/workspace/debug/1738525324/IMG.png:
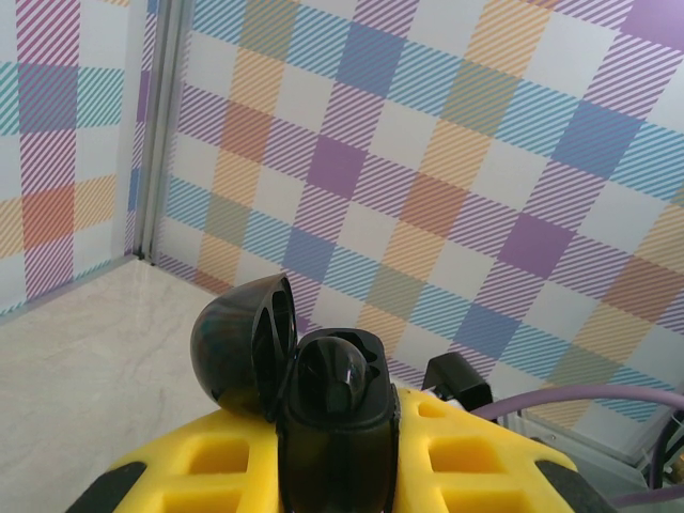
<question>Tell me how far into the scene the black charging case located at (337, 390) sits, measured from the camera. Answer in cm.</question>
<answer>6.9 centimetres</answer>
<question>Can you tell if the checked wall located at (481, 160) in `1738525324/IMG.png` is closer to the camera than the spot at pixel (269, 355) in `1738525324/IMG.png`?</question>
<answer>no</answer>
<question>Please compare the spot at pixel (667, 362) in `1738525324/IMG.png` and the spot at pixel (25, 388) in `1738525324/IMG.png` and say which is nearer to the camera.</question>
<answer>the spot at pixel (25, 388) in `1738525324/IMG.png`</answer>
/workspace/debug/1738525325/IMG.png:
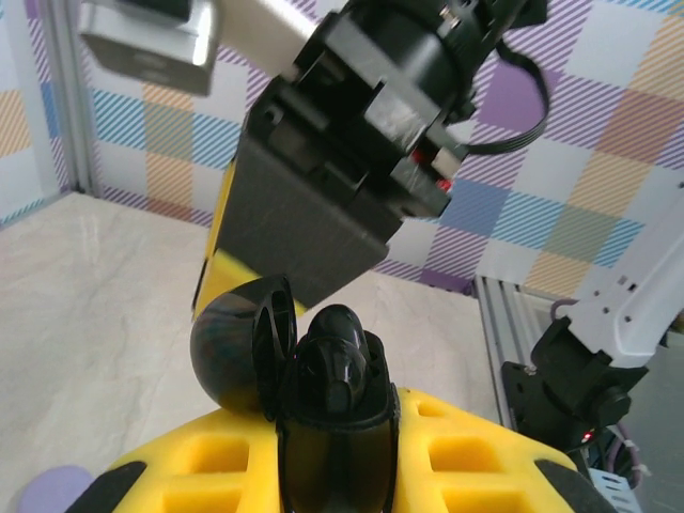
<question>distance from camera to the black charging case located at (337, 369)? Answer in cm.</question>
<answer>6.9 centimetres</answer>
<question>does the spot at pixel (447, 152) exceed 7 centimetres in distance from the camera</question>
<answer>yes</answer>
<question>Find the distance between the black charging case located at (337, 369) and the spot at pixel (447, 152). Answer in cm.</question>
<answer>8.8 centimetres</answer>
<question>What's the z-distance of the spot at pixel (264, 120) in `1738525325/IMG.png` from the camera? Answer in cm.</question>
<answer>12.8 centimetres</answer>
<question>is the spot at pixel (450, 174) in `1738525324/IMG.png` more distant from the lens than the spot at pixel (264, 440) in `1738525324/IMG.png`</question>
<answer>yes</answer>
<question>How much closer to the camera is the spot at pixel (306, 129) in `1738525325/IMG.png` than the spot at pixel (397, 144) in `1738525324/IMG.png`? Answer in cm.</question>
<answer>54.3 centimetres</answer>
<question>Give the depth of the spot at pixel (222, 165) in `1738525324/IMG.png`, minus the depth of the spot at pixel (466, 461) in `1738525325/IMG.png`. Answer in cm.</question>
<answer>71.6 centimetres</answer>
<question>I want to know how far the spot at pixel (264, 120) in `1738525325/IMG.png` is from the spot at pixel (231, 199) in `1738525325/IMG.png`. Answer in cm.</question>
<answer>2.7 centimetres</answer>
